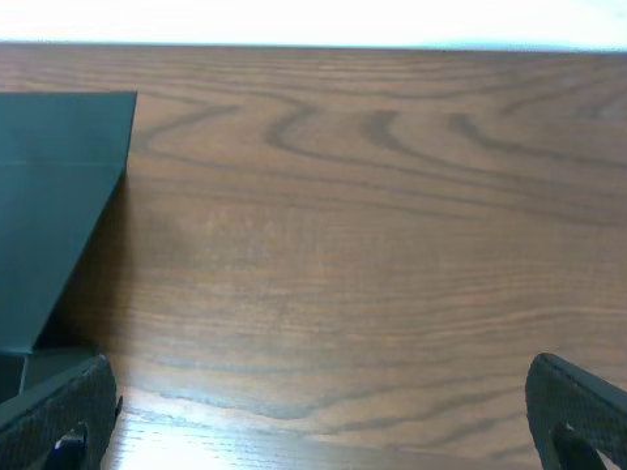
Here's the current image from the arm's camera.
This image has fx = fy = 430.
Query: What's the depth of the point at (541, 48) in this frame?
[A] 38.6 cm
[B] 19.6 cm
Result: A
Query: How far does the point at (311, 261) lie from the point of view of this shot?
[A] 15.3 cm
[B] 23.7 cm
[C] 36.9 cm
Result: C
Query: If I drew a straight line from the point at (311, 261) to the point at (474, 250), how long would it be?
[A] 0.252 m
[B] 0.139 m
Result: B
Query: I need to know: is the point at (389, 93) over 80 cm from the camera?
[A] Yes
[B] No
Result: B
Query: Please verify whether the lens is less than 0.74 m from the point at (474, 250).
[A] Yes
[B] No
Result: A
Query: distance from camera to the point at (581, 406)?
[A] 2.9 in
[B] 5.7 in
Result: A
